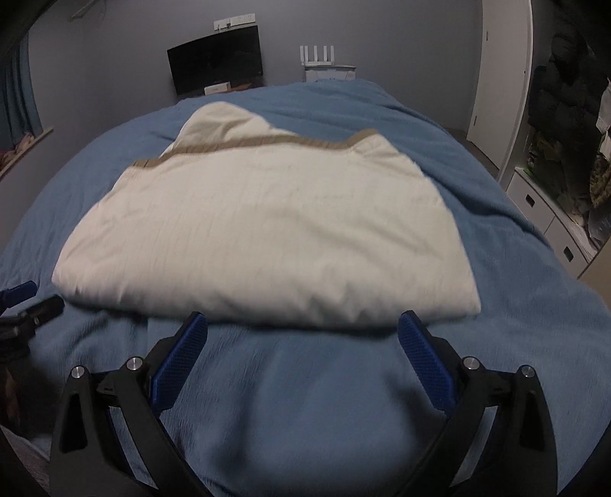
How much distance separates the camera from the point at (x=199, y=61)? About 49.8 inches.
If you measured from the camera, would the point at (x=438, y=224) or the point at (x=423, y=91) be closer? The point at (x=438, y=224).
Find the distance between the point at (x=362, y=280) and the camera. About 7.4 inches.
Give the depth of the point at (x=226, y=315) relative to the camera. About 7.8 inches.
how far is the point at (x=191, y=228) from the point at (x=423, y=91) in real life About 90.0 inches.
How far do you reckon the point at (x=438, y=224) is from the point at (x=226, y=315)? About 9.0 inches.
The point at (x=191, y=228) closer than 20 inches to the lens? Yes.
